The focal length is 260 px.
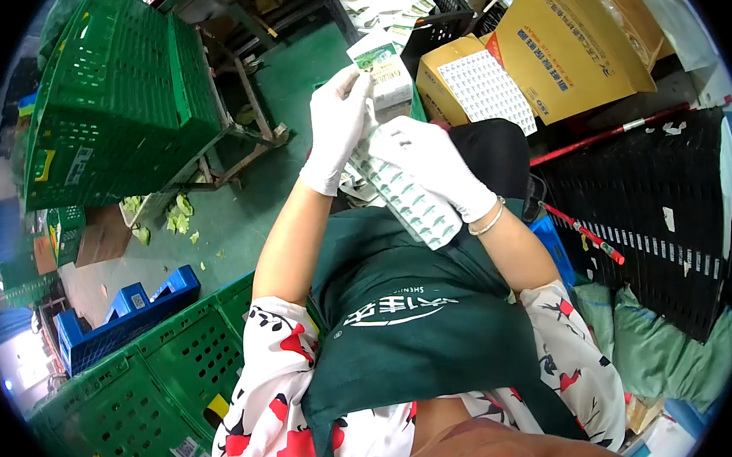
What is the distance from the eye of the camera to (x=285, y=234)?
1.003ft

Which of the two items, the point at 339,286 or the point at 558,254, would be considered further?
the point at 558,254

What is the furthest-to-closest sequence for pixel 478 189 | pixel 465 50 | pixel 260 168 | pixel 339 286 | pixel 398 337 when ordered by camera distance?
pixel 260 168 > pixel 465 50 > pixel 339 286 > pixel 478 189 > pixel 398 337

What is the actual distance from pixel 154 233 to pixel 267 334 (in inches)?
63.36

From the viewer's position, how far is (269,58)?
3.429 ft

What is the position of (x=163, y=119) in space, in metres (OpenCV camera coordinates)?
(-0.491, -0.264, 0.432)

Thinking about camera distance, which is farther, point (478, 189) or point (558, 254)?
point (558, 254)

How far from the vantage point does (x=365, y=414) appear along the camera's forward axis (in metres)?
0.178

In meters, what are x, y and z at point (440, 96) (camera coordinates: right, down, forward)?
(0.240, -0.429, 0.725)

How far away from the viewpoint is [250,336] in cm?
27.7

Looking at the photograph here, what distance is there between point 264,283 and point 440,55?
30.90 inches

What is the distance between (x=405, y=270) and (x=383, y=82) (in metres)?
0.296

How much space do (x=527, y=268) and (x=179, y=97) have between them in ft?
2.719

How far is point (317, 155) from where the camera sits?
0.279 metres

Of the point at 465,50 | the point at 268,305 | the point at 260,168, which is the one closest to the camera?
the point at 268,305

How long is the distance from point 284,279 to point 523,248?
1.037ft

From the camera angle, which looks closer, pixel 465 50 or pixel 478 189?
pixel 478 189

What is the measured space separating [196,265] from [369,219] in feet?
4.143

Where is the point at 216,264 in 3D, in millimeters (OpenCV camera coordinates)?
(-861, 204, 1281)

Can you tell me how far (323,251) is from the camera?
568mm

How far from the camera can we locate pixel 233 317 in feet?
1.414

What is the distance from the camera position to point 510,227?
0.281 m

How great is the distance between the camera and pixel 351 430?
170 mm
